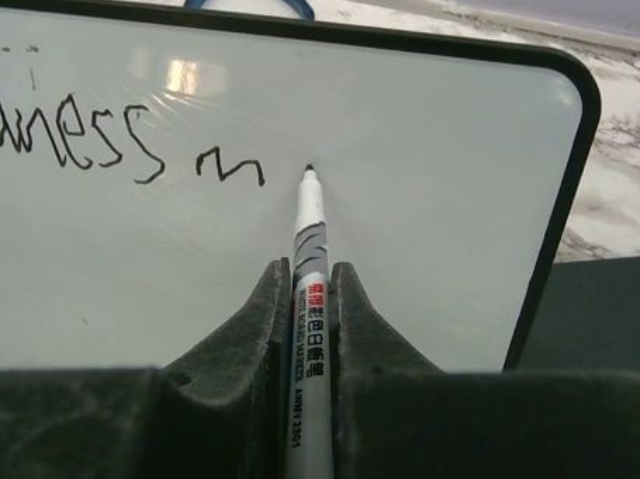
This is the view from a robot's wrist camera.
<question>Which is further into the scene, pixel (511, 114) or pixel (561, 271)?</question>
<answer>Pixel (561, 271)</answer>
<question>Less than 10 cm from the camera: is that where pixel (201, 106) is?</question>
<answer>No</answer>
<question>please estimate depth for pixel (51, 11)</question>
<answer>18.7 cm</answer>
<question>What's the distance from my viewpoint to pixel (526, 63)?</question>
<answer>16.5 cm</answer>
